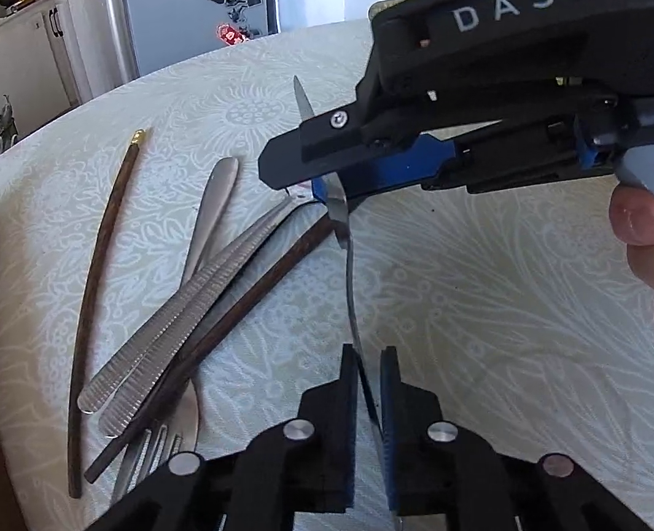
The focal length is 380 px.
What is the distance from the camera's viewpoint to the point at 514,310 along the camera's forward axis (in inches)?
5.68

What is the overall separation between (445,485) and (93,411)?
12.5 centimetres

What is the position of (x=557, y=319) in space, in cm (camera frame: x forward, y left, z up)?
(13.9, -9.8, -2.4)

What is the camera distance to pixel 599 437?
4.09 inches

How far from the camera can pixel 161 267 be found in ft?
0.554

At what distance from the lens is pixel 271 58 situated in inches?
13.56

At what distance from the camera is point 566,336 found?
0.439 feet

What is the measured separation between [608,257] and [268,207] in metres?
0.183

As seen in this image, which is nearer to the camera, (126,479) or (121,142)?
(126,479)

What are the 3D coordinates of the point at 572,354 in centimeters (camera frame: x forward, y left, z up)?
(12.8, -9.9, -3.7)

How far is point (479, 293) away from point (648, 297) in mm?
99

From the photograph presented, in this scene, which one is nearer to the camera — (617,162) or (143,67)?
(617,162)

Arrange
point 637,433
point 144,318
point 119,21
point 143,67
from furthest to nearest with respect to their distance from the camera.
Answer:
point 143,67
point 119,21
point 144,318
point 637,433

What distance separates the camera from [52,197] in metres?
0.217

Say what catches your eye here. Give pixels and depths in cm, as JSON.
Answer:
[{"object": "steel table knife", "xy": [350, 278], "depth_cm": 15.9}]

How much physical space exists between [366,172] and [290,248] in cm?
4.9

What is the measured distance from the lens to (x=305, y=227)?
18.1 cm

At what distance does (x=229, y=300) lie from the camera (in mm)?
151
